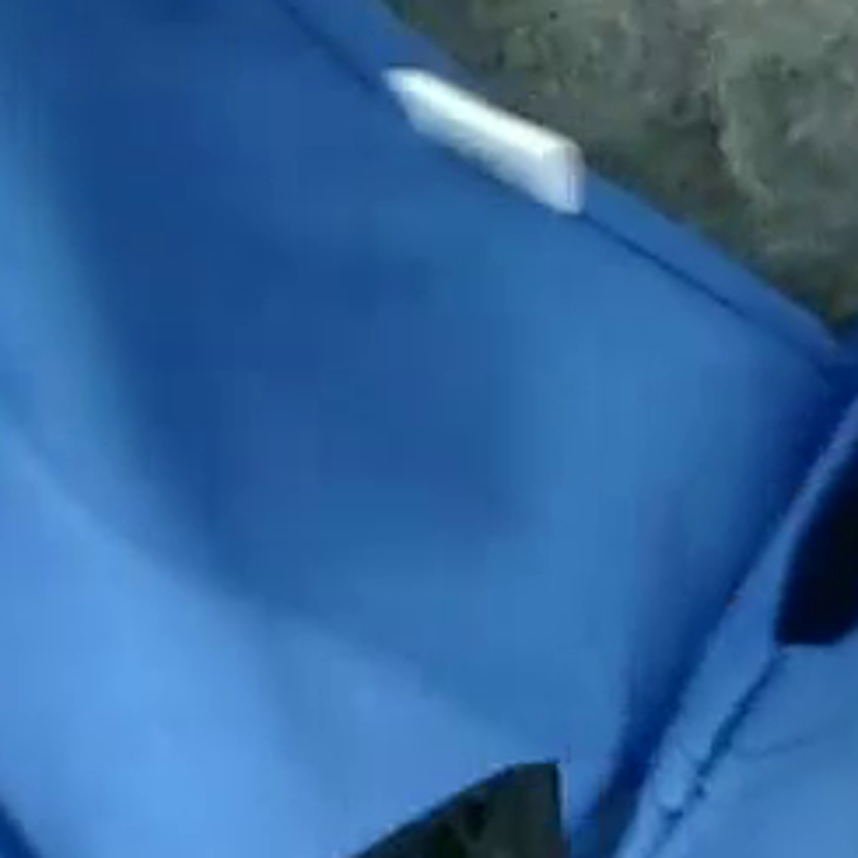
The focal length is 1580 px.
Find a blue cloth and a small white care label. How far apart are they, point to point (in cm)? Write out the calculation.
Blue cloth: pixel (299, 478), depth ≈ 16.6 cm
Small white care label: pixel (520, 152), depth ≈ 16.4 cm
Difference across the image ≈ 4.1 cm
Depth difference = 16.6 - 16.4 = 0.2 cm
Straight-line distance = sqrt(difference across the image^2 + depth difference^2) = sqrt(4.1^2 + 0.2^2) = 4.1 cm
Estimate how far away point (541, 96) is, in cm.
16.4
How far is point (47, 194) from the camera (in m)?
0.152
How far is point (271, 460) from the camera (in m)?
0.165
